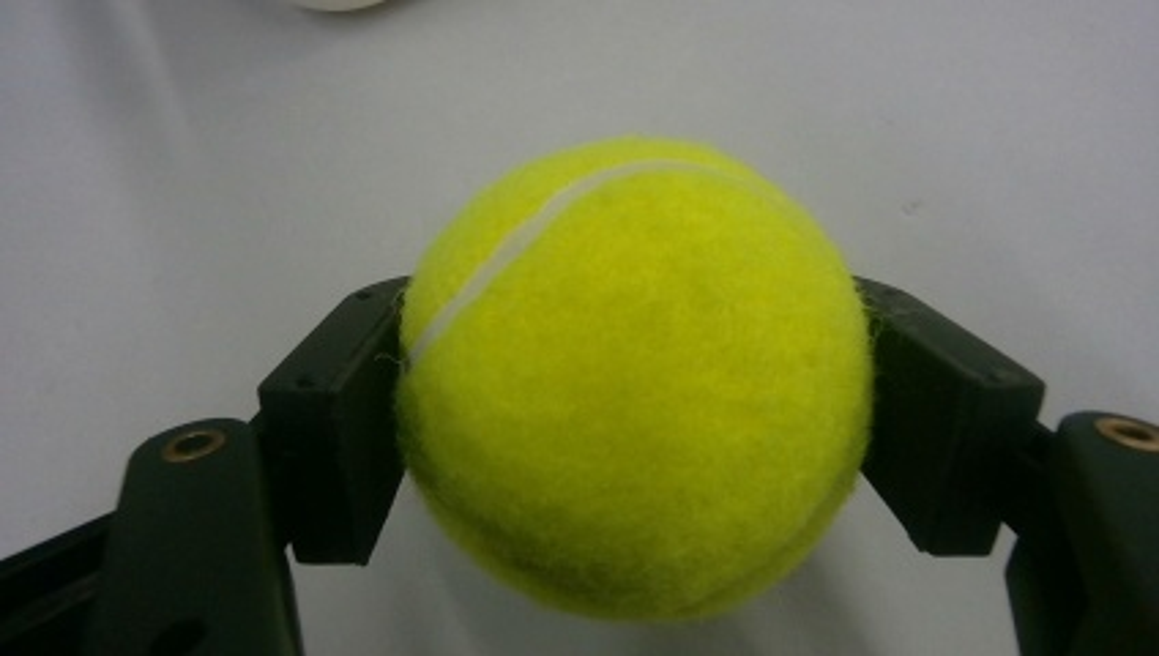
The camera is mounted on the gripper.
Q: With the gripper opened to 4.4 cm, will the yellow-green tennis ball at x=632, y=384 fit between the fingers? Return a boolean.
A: false
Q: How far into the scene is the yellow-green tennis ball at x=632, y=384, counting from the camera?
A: About 7.0 cm from the camera.
